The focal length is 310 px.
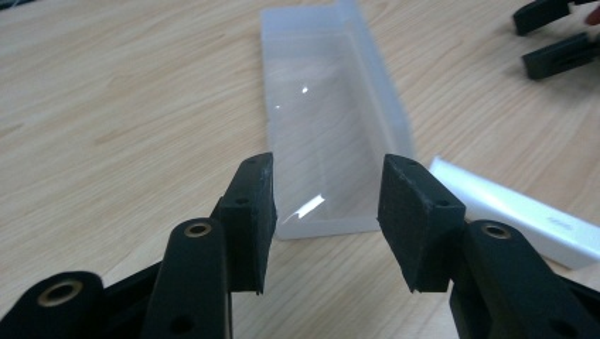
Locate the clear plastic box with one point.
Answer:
[326, 119]

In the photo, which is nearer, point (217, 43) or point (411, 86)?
point (411, 86)

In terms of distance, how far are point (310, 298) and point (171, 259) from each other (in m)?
0.106

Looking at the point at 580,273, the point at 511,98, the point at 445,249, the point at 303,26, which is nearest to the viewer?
the point at 445,249

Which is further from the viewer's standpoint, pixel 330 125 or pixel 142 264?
pixel 330 125

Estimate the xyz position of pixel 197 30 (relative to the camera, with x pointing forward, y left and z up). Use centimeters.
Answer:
(29.4, 9.7, 13.4)

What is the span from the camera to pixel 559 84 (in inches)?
9.71

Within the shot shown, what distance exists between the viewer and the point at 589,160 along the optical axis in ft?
0.662

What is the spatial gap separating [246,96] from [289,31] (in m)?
0.085

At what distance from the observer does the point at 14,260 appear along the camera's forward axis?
6.42 inches

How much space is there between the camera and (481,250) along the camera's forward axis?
0.064m

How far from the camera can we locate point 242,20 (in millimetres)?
304

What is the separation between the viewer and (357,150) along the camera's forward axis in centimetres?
20.7

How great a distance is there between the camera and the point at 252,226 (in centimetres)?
7.5

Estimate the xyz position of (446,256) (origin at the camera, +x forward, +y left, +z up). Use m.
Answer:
(0.075, -0.037, -0.022)

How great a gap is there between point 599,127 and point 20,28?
0.503 meters

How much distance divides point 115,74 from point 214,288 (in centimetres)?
26.4

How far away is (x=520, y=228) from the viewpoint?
0.159 m
